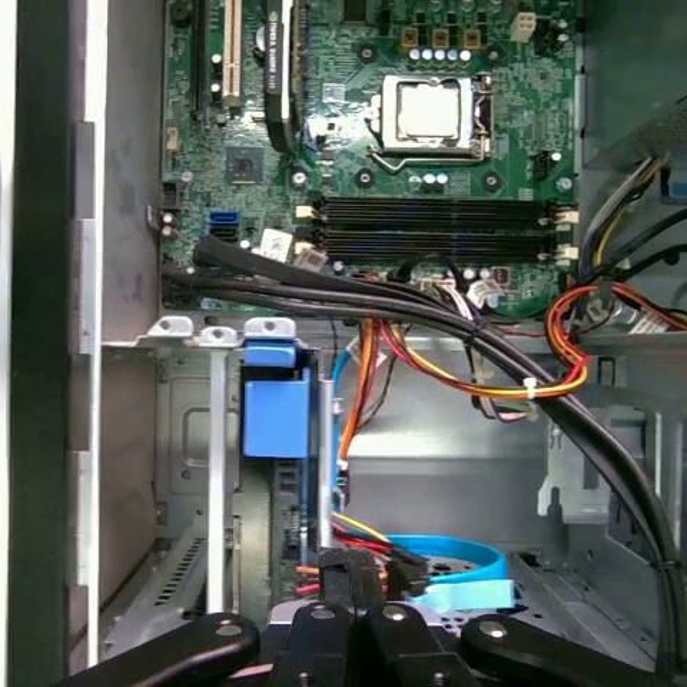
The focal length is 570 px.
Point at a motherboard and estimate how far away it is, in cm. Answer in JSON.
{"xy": [349, 136], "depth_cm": 33.4}
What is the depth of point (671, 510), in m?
0.235
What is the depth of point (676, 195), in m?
0.342
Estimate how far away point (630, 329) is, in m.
0.317
